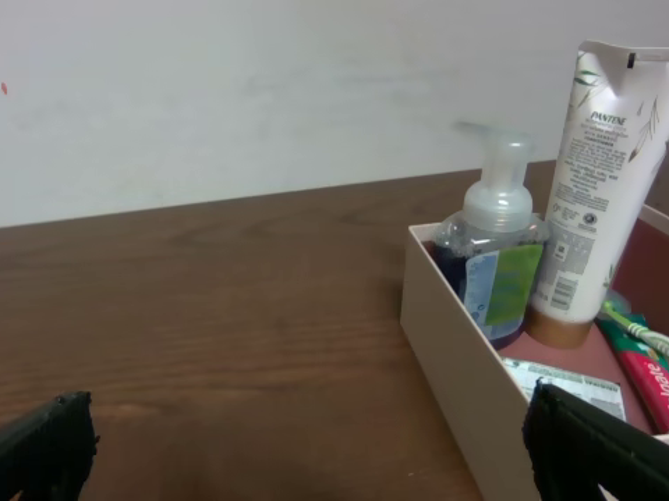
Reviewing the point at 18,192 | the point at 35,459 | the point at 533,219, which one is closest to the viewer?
the point at 35,459

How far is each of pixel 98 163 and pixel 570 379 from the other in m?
0.55

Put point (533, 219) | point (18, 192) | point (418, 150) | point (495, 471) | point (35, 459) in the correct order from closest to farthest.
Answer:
point (35, 459) → point (495, 471) → point (533, 219) → point (18, 192) → point (418, 150)

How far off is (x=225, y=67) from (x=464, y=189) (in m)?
0.35

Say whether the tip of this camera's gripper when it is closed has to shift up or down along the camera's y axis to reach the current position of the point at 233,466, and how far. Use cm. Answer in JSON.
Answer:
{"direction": "down", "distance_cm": 9.8}

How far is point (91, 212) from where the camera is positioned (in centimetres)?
57.5

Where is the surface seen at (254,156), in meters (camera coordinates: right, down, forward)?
(-0.107, -0.125, 0.595)

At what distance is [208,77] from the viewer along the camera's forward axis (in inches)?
20.99

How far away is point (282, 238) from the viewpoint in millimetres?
518

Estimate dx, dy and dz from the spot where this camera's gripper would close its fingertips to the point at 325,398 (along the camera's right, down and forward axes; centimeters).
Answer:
(0.1, 7.0, 22.1)

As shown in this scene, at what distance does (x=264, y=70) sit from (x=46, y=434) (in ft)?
1.76

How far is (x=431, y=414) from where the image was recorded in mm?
307

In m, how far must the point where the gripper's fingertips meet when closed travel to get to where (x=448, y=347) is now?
0.20

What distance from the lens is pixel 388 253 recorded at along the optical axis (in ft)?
1.59

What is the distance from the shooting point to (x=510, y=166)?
0.29 m

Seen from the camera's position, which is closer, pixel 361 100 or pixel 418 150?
pixel 361 100

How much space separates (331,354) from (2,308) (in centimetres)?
31.7

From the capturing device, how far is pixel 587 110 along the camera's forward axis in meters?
0.29

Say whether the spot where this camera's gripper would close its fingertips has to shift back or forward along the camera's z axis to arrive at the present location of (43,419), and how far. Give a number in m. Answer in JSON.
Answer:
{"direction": "back", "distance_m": 0.020}

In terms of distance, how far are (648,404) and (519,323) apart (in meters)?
0.09

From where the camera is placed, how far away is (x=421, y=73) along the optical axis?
59.9 cm

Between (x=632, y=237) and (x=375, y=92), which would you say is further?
(x=375, y=92)

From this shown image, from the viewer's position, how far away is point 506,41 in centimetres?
60.8

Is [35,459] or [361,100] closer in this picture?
[35,459]

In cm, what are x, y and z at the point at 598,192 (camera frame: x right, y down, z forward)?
(16.6, -3.6, 29.7)

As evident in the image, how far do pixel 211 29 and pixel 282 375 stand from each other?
402mm

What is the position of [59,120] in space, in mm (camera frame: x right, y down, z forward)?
(-328, -155, 513)
